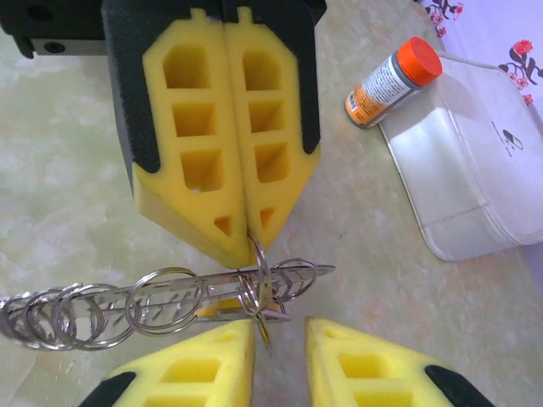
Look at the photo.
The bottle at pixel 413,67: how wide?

5 cm

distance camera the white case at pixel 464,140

37 cm

